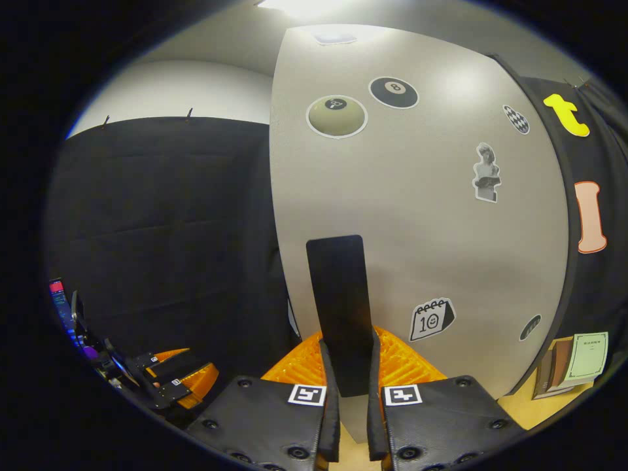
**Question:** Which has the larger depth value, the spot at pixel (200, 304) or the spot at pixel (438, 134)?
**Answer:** spot at pixel (200, 304)

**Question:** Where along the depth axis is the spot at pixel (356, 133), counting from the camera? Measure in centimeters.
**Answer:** 13.6

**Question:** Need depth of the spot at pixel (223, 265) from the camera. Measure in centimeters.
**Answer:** 61.9

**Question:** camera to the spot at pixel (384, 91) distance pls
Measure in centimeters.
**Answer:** 13.2

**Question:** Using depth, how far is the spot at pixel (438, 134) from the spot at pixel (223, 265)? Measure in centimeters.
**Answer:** 65.8

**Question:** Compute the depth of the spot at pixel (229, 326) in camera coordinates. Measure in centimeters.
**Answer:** 57.7

